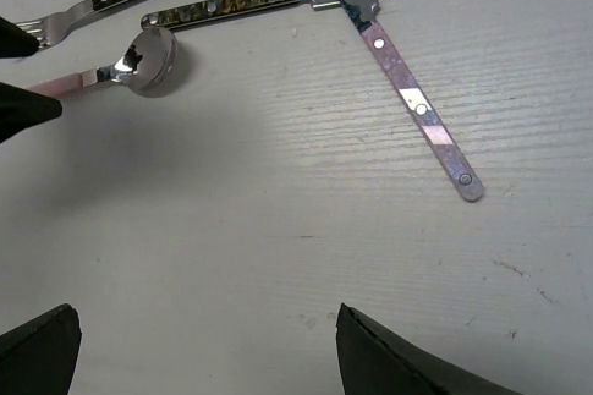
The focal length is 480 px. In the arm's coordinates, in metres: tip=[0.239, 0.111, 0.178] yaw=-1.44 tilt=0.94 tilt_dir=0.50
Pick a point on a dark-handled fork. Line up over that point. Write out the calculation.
Dark-handled fork: at (51, 29)
Spot straight below the gripper: (338, 281)
Error right in the picture ~ -0.231 m
Error up in the picture ~ 0.196 m
Picture right, in the arm's axes = (cos(yaw), sin(yaw)) = (cos(-1.44), sin(-1.44)) = (0.130, -0.991)
Picture up, in the arm's axes = (-sin(yaw), cos(yaw)) = (0.991, 0.130)
Move = error right * picture right + error up * picture up = -0.231 * (0.130, -0.991) + 0.196 * (0.991, 0.130) = (0.164, 0.254) m
Target = tip + move = (0.239, 0.111) + (0.164, 0.254) = (0.403, 0.365) m
Distance to move = sqrt(0.164**2 + 0.254**2) = 0.302 m
Lined up to begin with (within 0.02 m)? 0.302 >= 0.02, so no
